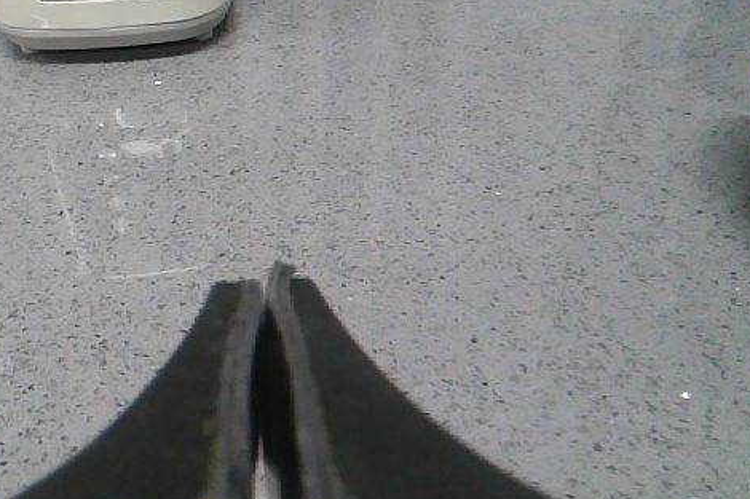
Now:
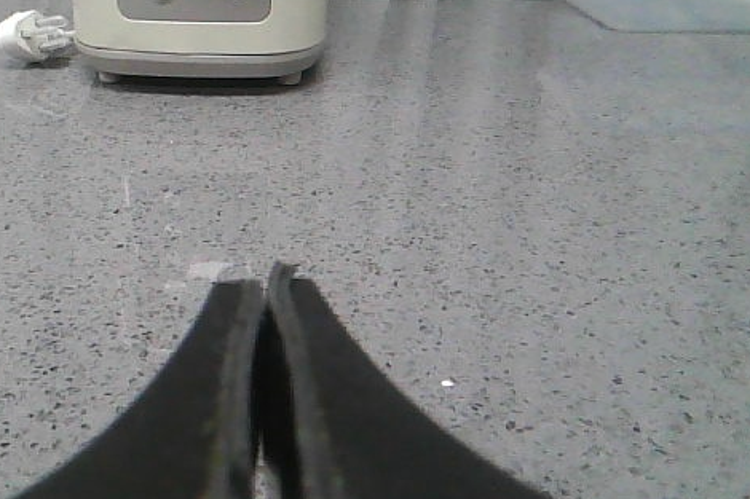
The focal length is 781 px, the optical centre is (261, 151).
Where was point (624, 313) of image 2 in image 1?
[484, 272]
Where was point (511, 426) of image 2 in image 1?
hidden
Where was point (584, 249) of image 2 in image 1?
[457, 209]
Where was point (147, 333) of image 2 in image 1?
[103, 342]
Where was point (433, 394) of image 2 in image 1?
hidden
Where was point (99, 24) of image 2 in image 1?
[13, 6]
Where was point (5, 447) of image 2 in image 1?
[4, 465]
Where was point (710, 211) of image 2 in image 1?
[564, 154]
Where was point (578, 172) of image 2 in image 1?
[458, 122]
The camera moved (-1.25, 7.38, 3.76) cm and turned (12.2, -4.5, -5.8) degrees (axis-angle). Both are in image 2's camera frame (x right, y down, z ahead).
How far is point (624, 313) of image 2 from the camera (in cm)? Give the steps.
Same point in image 1: (484, 272)
Lens distortion: small
Corrected for the turn = (484, 272) rotated by (-12.2, 4.5, 5.8) degrees = (545, 484)
Shift in y = 484 - 313 = 171 px
Pixels from centre = 484 - 151 = 333 px
Depth = (focal length × move down - pixels from centre × move ahead) / shift = (781 × 7.38 - 333 × 3.76) / 171 = (5763.78 - 1252.08) / 171 = 4511.7 / 171 = 26.4 cm
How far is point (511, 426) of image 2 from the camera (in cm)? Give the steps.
Same point in image 1: hidden, so can't triangulate
Depth by eye ≈ 21.3 cm
